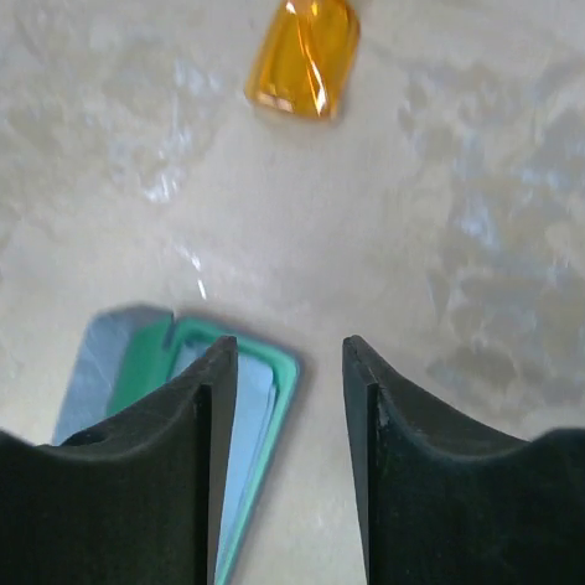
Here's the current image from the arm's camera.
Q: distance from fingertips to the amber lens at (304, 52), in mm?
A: Roughly 154 millimetres.
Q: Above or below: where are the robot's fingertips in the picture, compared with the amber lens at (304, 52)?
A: Below.
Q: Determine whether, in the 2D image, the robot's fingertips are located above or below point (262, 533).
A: Above.
